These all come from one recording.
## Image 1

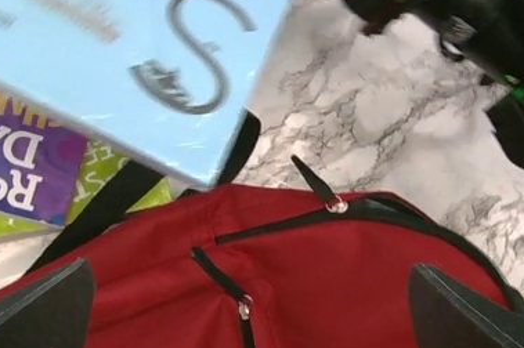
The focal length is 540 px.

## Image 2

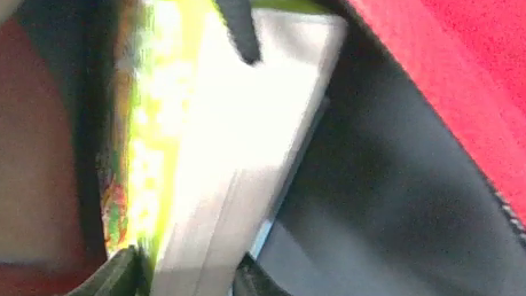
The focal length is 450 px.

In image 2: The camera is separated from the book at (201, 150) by 10 centimeters.
